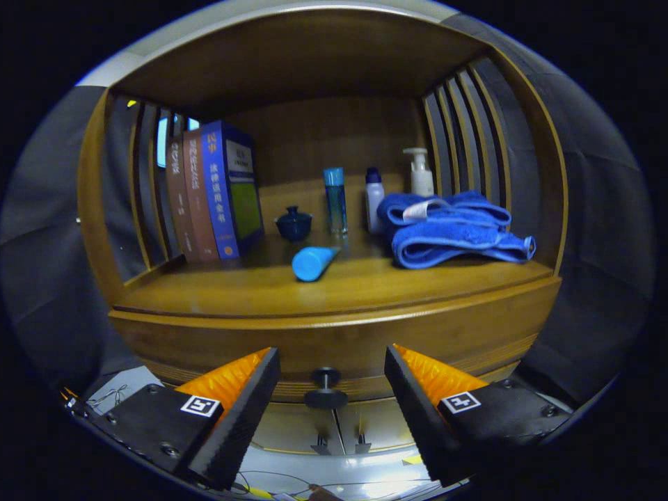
Operator: From the camera's point of view, which is nearer: point 321,109 or the blue tube @ 313,263?
[a] point 321,109
[b] the blue tube @ 313,263
Robot: b
Operator: What's the camera depth reading for the pump bottle @ 419,172?
[a] 40 cm
[b] 81 cm
Robot: a
Operator: Determine whether the small dark blue lidded cup @ 293,224 is positioned farther from the camera than the folded blue towel @ 454,229.
[a] Yes
[b] No
Robot: a
Operator: Estimate, in the real 3D scene, the distance from the small dark blue lidded cup @ 293,224 to the folded blue towel @ 454,229.
[a] 44 cm
[b] 27 cm
Robot: b
Operator: How far away does the tall blue bottle @ 335,199 sit from the point where this was shot?
[a] 40 cm
[b] 22 cm
[c] 75 cm
[d] 140 cm
Robot: a
